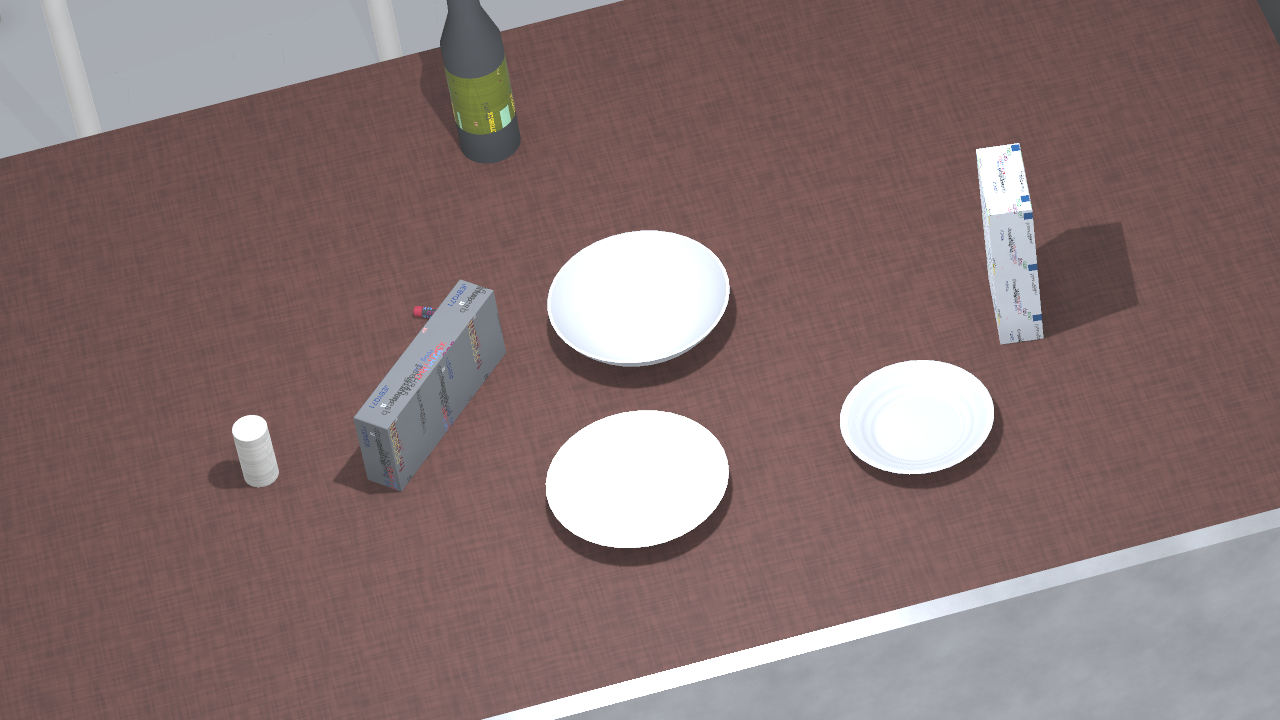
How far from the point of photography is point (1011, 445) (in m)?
4.547

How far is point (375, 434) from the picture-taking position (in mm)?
4552

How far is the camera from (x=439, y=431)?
4629 millimetres

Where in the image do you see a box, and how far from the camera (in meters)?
(430, 385), 4.586 meters

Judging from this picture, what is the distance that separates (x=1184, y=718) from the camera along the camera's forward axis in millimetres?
4354

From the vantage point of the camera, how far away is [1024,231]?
14.861 ft

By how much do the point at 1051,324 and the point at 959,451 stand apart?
187 millimetres

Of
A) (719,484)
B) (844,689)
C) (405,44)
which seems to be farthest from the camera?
(405,44)

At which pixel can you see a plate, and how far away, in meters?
[637, 479], 4.568 meters

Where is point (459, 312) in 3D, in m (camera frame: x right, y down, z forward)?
(-0.168, -0.044, 4.627)

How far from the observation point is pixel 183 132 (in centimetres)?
496.7

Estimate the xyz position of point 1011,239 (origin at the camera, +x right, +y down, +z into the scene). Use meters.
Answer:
(0.338, -0.110, 4.536)

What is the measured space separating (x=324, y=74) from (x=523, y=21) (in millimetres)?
250

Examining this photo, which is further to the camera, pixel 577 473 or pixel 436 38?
pixel 436 38

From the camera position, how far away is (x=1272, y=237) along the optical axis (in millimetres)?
4688

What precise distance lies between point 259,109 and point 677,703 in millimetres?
1048

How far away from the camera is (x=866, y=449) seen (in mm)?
4547

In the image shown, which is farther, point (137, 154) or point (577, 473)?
point (137, 154)

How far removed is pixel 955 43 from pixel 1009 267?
16.82 inches
